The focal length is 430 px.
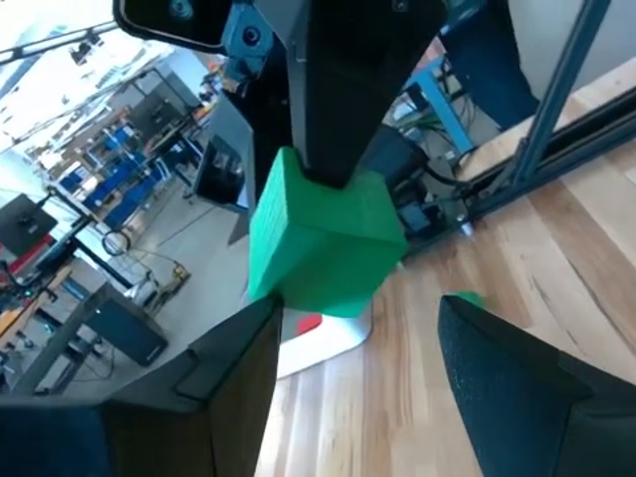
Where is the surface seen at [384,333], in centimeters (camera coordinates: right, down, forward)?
(8.3, 11.8, 53.0)

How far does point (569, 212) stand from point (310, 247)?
1.570 ft

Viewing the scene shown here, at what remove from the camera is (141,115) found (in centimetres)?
496.0

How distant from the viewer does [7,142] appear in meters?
4.257

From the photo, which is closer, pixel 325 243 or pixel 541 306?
pixel 325 243

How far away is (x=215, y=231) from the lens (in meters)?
4.635

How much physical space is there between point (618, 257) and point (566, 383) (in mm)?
412

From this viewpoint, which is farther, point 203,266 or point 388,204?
point 203,266

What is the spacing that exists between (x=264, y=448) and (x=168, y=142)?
199.48 inches

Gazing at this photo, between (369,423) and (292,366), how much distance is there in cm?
16.2

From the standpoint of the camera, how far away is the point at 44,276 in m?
3.749

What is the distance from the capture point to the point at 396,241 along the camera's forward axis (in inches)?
3.87

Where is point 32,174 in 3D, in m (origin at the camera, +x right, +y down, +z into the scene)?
(-2.852, -0.641, 4.322)

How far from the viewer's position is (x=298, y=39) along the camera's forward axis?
0.378ft

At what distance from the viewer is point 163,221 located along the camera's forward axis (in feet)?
16.312

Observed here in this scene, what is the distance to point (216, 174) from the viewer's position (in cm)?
21.2

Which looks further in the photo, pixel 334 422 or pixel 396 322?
pixel 396 322

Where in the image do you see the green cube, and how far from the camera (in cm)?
(325, 245), 9.6 cm
